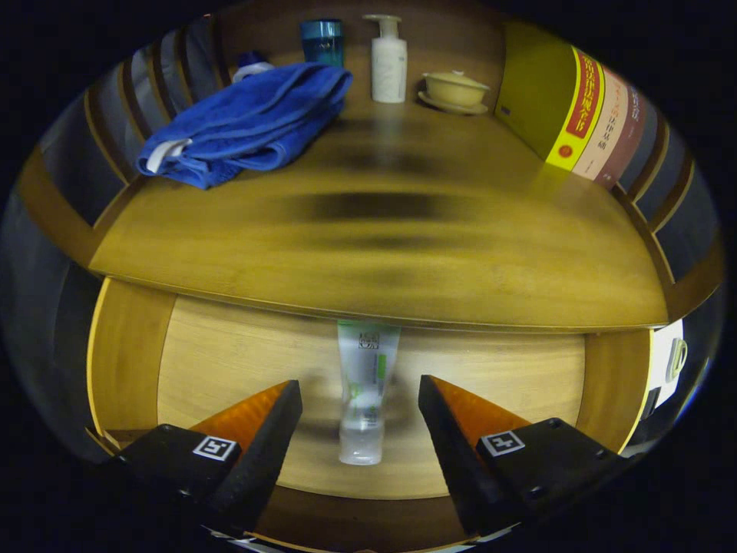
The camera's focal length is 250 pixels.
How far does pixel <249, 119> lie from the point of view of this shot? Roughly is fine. 12 cm.
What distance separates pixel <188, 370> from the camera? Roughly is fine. 19 cm.
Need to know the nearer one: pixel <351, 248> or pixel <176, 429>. Pixel <176, 429>.
